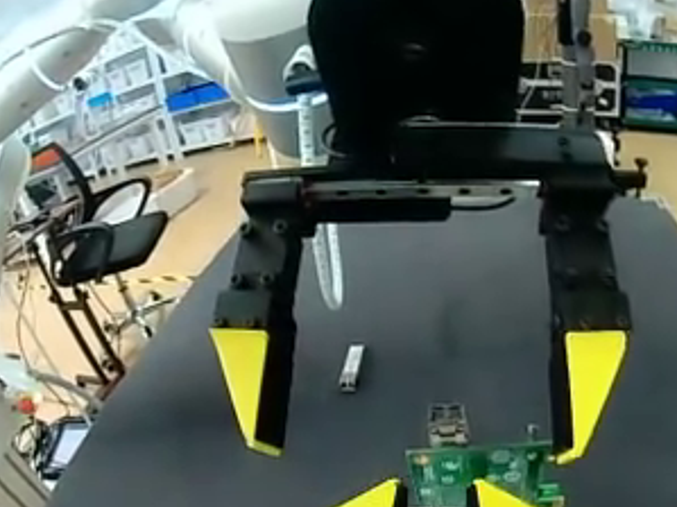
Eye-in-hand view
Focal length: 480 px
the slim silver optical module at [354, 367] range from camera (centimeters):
43
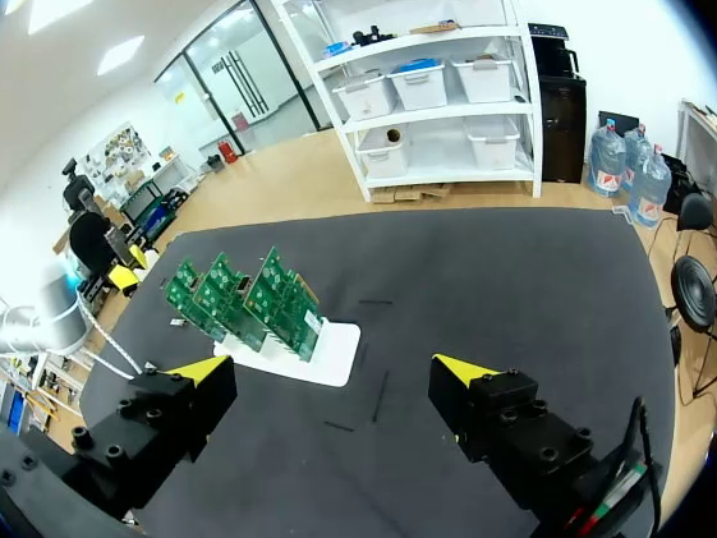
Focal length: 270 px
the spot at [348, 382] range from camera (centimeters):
28
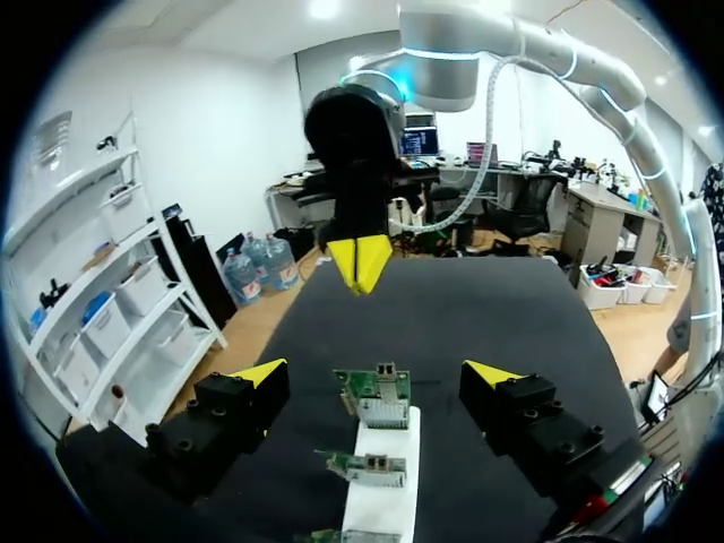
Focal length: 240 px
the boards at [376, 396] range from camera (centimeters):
21
